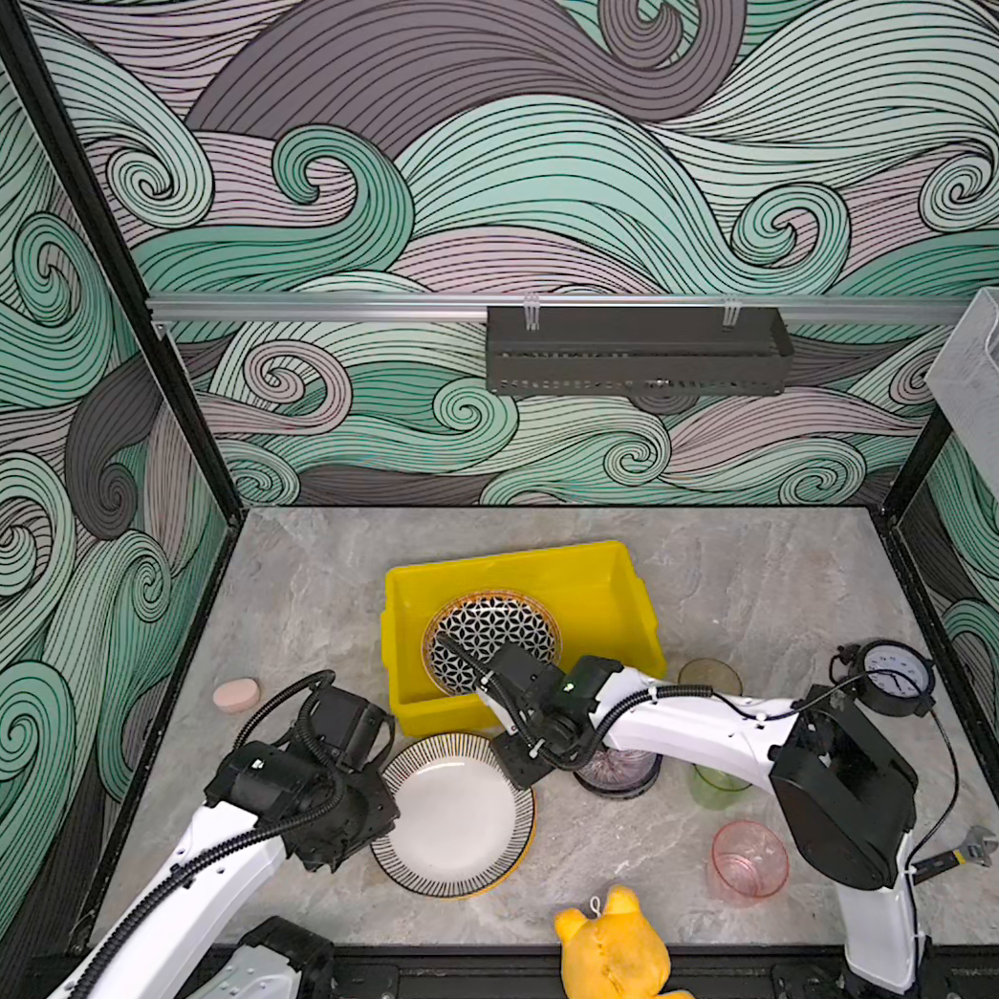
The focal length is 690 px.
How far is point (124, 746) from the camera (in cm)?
96.0
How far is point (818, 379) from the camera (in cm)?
107.8
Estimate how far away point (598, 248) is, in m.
0.918
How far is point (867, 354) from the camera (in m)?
1.045
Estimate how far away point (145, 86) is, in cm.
78.1
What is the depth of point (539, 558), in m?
1.053
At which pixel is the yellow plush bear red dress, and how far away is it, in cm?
(617, 966), 70.3 cm
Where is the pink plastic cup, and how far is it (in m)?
(747, 867), 0.837 m
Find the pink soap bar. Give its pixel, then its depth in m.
(227, 698), 0.979 m
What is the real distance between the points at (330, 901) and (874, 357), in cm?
106.4
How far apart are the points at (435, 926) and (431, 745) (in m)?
0.211
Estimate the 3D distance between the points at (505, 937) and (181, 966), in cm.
42.8
